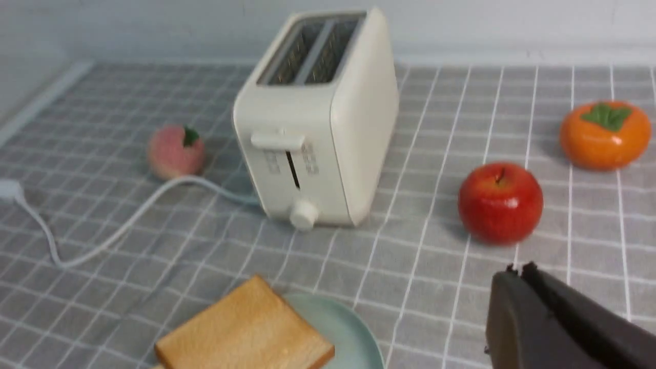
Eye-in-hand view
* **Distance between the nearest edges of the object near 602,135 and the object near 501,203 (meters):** 0.095
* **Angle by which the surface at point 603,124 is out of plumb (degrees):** 84
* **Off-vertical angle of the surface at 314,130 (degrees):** 17
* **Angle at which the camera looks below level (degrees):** 41
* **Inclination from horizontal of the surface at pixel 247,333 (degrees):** 11
